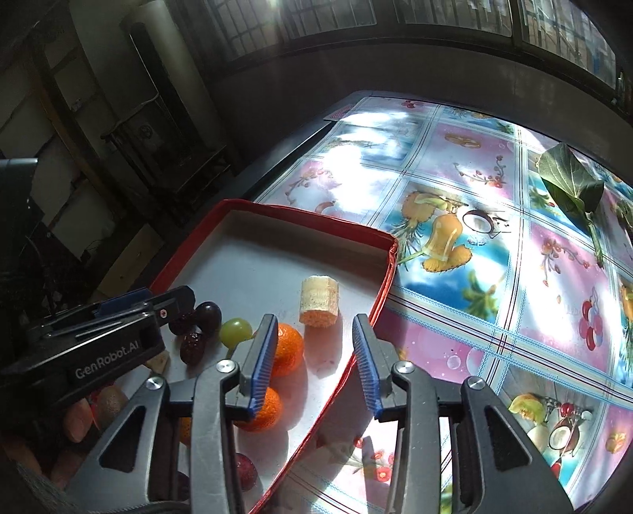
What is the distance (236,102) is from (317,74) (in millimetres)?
693

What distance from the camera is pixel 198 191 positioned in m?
1.174

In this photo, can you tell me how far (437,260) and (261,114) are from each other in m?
1.654

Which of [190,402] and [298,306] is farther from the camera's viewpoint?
[298,306]

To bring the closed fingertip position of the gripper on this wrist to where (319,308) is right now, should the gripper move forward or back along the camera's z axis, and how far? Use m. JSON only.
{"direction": "forward", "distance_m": 0.024}

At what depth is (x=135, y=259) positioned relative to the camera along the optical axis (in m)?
1.294

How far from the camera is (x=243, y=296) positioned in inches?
8.10

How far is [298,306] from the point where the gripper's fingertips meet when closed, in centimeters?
5.9

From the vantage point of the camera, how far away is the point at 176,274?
0.231 meters

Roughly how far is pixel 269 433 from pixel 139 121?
1.642 metres

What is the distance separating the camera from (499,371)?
116mm

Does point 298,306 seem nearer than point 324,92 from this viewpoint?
Yes

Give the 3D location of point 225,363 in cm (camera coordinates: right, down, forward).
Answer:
(-3.2, 3.7, 7.9)

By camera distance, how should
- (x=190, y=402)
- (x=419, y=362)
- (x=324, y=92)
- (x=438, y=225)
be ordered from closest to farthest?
(x=190, y=402)
(x=419, y=362)
(x=438, y=225)
(x=324, y=92)

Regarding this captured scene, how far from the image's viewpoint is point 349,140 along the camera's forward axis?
0.328 metres

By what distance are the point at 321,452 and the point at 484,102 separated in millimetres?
1249

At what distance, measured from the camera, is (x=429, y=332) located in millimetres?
150

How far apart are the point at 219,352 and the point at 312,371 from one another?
0.080m

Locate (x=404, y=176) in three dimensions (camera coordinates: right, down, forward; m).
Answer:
(0.102, -0.094, 0.250)

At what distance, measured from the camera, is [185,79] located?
112.6 centimetres

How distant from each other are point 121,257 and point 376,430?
1670 mm

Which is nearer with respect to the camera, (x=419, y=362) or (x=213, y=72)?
(x=419, y=362)

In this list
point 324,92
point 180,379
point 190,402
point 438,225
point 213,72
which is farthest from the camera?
point 213,72

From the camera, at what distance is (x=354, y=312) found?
171mm

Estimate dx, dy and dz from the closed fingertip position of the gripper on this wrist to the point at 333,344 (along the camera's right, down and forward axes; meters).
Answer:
(0.013, 0.022, 0.033)

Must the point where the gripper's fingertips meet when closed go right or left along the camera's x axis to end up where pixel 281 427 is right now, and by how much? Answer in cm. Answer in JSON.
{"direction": "left", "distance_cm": 2.2}

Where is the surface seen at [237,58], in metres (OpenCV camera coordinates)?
(-0.506, -1.352, 1.152)
